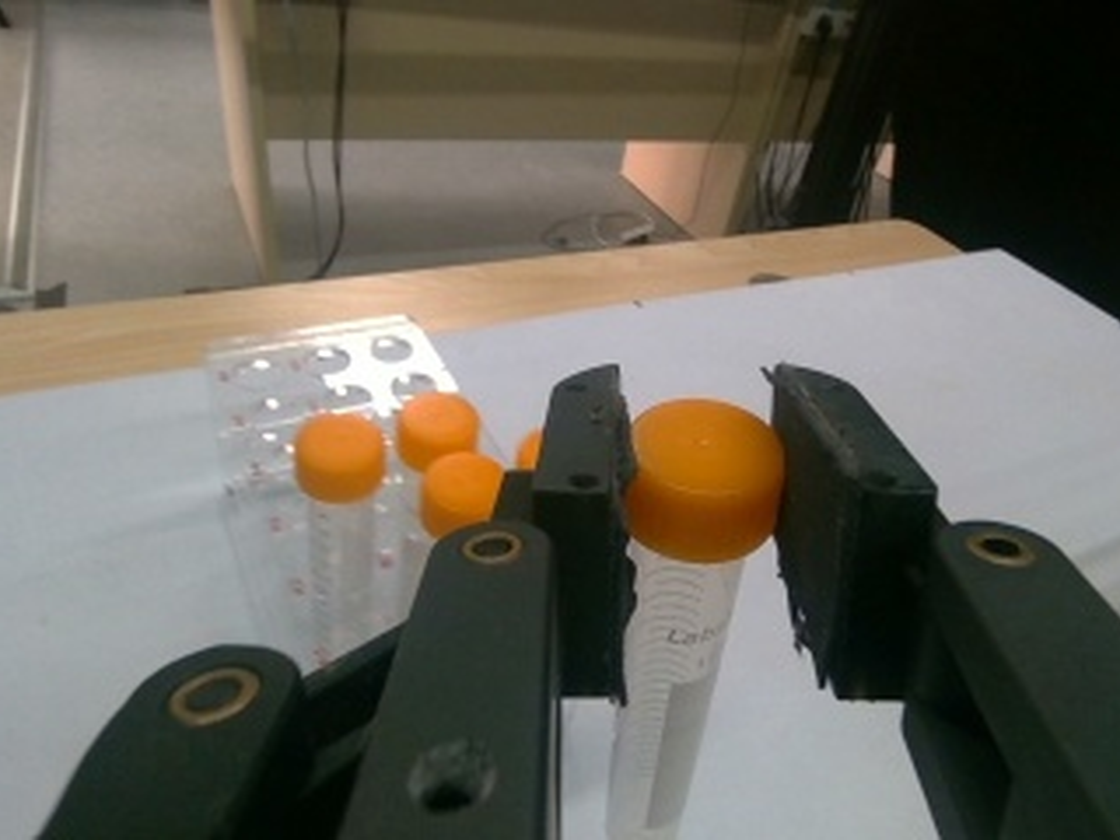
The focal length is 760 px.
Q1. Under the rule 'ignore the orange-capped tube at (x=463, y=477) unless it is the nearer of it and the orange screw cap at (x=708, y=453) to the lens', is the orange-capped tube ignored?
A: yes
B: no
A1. A

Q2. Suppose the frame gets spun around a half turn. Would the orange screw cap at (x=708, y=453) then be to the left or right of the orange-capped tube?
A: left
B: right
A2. A

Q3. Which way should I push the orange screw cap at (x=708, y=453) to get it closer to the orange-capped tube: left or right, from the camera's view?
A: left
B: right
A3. A

